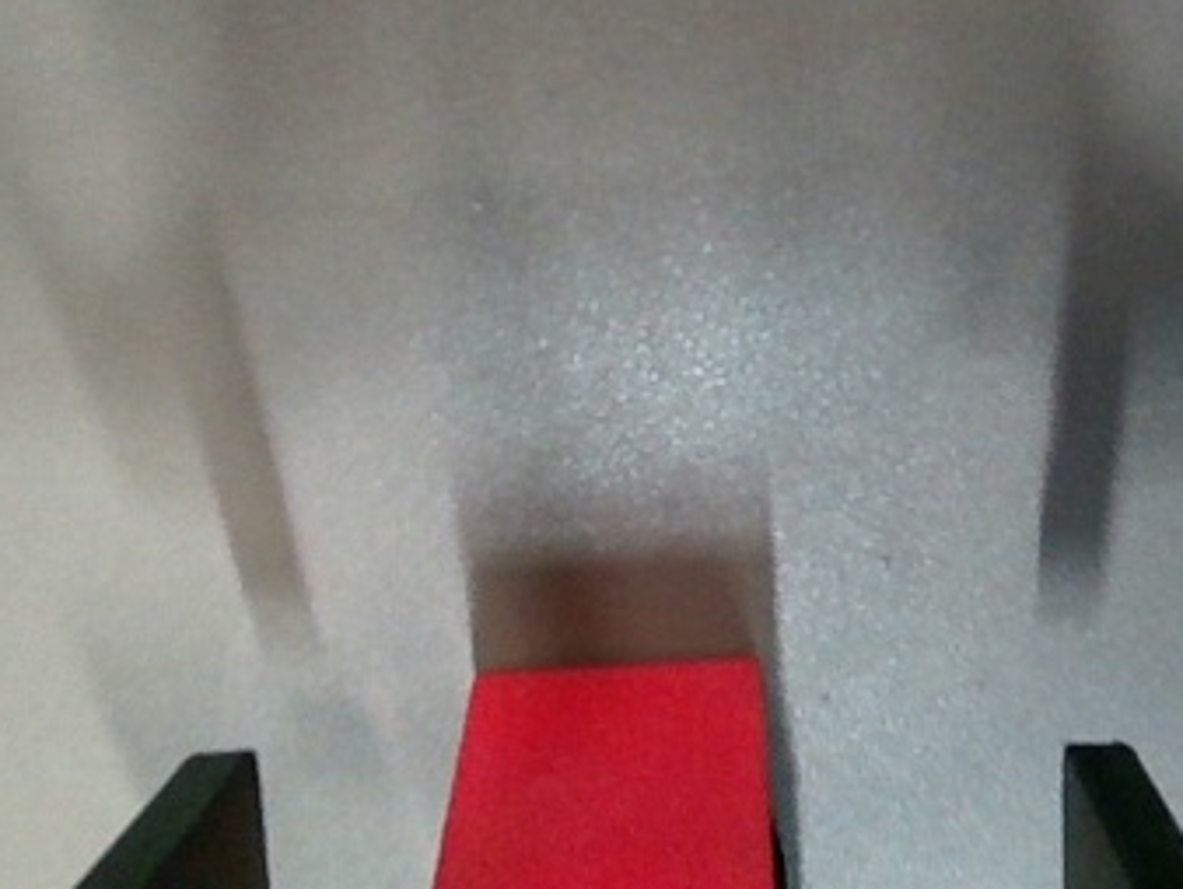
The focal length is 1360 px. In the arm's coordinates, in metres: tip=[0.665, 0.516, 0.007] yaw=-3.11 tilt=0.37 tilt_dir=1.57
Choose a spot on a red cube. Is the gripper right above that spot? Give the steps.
Red cube: at (610, 866)
Where the gripper would land: (664, 768)
Gap right in the image ≈ -0.004 m
Gap up in the image ≈ 0.014 m, after correcting for the viewing angle (in raw pixels, the point is below the landing spot)
Image right, in the arm's axes = (cos(yaw), sin(yaw)) = (cos(-3.11), sin(-3.11)) = (-1.000, -0.032)
Image up, in the arm's axes = (-sin(yaw), cos(yaw)) = (0.032, -1.000)
Move = gap right × image right + gap up × image up = -0.004 × (-1.000, -0.032) + 0.014 × (0.032, -1.000) = (0.004, -0.014) m
Goal = tip + move = (0.665, 0.516) + (0.004, -0.014) = (0.669, 0.502) m
Distance to move = √(0.004² + (-0.014)²) = 0.015 m
Lined up (within 0.02 m)? 0.015 < 0.02, so yes
